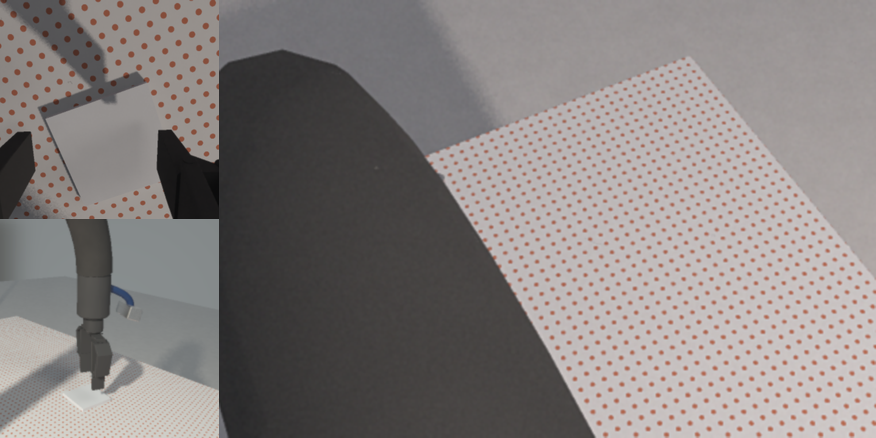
How far is the tile located at <109, 143> away from point <111, 46>?
That's roughly 0.061 m.
Is distance camera to the tile located at <109, 143> smaller than 0.3 m? Answer yes or no.
yes
So how far away from us is point <159, 88> in this picture?
Roughly 0.165 m.
What depth does the camera see point <155, 167> at?
0.173 m from the camera.
How far does point <49, 155> sit from point <159, 88>?
That's roughly 0.086 m.
How far off is point <206, 149> from point <185, 36>?
My estimate is 0.077 m.
